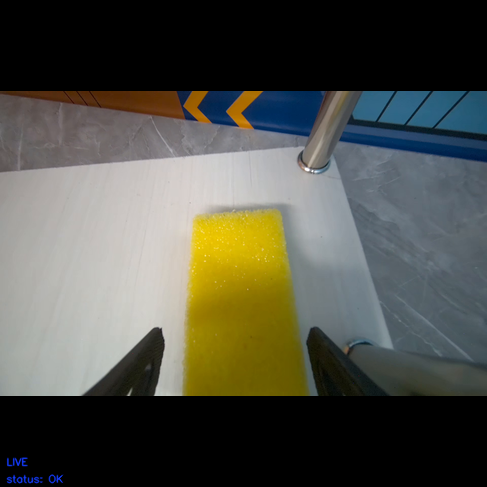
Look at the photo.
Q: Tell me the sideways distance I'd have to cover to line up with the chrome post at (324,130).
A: Right 7.0 centimeters.
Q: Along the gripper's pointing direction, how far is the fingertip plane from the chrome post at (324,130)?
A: 9.4 centimeters.
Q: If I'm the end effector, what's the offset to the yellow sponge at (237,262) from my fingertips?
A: Right 0.1 centimeters, up 2.2 centimeters, forward 3.4 centimeters.
